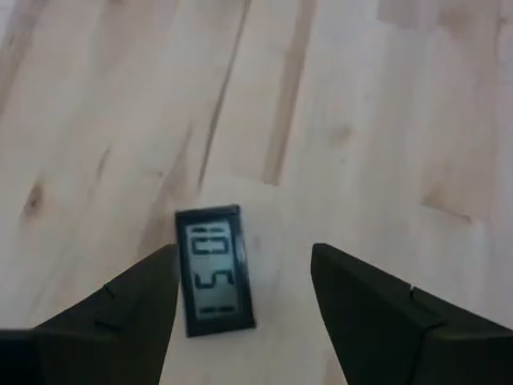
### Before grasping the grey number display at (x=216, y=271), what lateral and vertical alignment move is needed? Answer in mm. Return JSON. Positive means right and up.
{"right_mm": -10, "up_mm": -37}

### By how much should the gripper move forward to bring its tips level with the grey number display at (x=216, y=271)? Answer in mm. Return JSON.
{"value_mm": 50}

